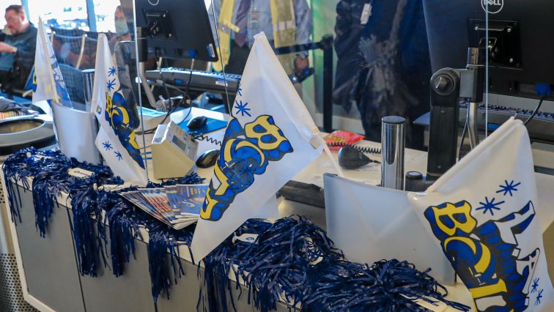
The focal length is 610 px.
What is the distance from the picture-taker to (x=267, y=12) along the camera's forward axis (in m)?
2.29

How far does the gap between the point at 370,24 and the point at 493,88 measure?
49 centimetres

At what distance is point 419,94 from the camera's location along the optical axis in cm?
180

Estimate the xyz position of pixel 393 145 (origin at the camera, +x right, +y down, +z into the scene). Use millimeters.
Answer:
(265, -25, 1406)

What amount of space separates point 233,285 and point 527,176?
712mm

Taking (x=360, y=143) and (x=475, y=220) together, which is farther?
(x=360, y=143)

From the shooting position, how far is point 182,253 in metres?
1.59

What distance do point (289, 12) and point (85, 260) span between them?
119cm

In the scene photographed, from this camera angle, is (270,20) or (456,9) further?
(270,20)

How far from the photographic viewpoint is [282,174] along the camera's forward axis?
4.60 ft

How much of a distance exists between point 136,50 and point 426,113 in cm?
98

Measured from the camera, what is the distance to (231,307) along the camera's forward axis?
151 cm

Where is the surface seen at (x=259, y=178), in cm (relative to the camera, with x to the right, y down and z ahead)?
(-4, 5, 141)

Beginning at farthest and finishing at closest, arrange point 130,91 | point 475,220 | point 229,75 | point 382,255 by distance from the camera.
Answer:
1. point 229,75
2. point 130,91
3. point 382,255
4. point 475,220

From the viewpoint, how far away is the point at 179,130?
2.00 metres

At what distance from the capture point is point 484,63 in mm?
1550

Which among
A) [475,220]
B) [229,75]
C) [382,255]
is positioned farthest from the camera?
[229,75]

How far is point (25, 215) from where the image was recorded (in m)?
2.22

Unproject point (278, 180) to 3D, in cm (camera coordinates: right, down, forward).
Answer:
(0, 6, 141)

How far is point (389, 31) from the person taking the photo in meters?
1.89

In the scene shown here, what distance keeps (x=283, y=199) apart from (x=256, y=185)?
0.36 meters

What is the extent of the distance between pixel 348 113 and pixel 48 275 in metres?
1.24

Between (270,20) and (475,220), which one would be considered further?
(270,20)
